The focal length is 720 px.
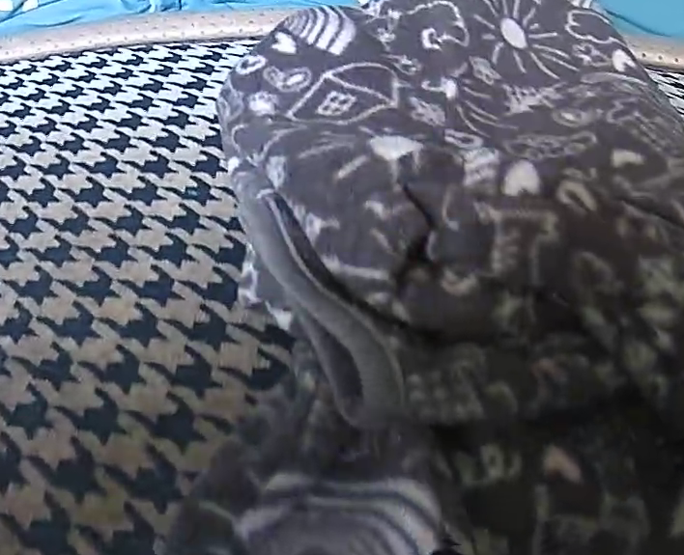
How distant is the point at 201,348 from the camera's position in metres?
0.231

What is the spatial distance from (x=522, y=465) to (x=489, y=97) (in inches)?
6.33

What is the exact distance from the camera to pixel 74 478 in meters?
0.185

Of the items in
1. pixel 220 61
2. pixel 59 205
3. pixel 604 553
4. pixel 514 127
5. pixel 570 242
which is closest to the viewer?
pixel 604 553

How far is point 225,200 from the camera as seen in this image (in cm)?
30.3

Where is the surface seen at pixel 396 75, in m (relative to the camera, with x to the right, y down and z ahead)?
(0.023, -0.079, 0.276)

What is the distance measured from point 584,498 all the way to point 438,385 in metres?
0.050

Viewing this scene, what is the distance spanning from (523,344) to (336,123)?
0.105 meters

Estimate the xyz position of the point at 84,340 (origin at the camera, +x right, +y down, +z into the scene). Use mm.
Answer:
(-88, 21, 234)

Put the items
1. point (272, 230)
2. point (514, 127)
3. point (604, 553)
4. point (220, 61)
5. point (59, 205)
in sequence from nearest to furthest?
point (604, 553), point (272, 230), point (514, 127), point (59, 205), point (220, 61)

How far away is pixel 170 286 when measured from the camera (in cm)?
25.8

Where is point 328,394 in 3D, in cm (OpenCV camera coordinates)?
(-0.3, 3.0, 18.2)

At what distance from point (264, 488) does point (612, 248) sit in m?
0.109

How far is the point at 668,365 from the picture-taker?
16.9 cm

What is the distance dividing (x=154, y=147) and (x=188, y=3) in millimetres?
187

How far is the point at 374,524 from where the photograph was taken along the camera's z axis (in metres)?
0.160

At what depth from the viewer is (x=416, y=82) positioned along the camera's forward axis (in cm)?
27.7

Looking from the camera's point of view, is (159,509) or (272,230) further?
(272,230)

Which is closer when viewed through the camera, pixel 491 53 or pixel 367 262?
pixel 367 262

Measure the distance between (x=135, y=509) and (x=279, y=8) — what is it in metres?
0.376

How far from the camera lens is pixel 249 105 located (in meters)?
0.282

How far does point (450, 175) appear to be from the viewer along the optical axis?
208 millimetres

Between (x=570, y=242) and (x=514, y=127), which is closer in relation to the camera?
(x=570, y=242)
